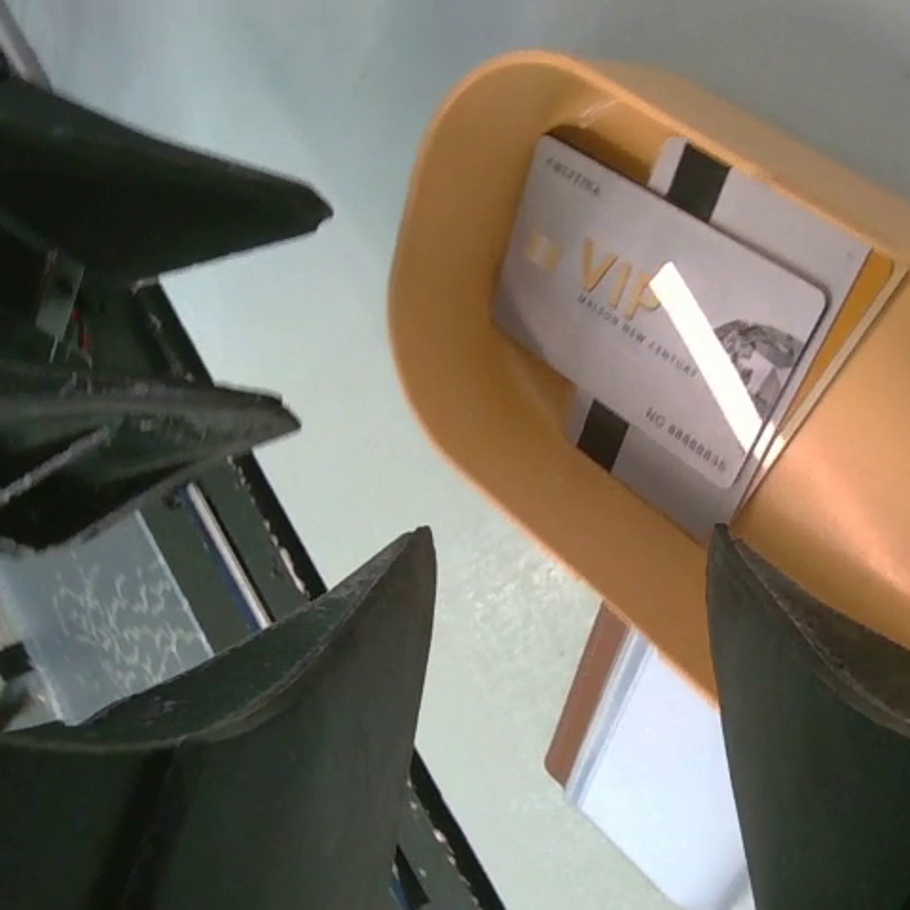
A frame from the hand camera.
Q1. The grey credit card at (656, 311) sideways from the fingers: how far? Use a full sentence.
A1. Seen from the wrist camera, the grey credit card at (656, 311) is offset from the fingertips by 21 millimetres to the right.

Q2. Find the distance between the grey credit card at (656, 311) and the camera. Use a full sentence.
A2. The grey credit card at (656, 311) has a depth from the camera of 197 millimetres.

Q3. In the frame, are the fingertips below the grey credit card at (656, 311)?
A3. Yes.

